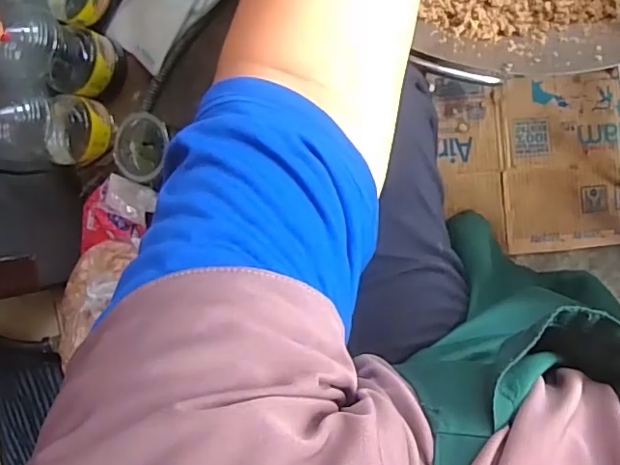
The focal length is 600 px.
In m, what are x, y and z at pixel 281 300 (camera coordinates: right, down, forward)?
(-0.011, 0.023, 0.207)

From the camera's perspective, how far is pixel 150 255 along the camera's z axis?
22.5 centimetres

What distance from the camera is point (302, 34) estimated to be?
0.278 m

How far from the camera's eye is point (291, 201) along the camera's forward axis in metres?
0.236

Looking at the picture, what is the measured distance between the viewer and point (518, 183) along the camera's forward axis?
0.804 m

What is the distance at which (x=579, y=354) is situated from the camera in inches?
10.61

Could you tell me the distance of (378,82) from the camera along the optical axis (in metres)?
0.306

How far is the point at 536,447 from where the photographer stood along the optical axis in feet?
0.669

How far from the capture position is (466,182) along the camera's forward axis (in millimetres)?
828

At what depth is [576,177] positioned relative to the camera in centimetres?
77.7
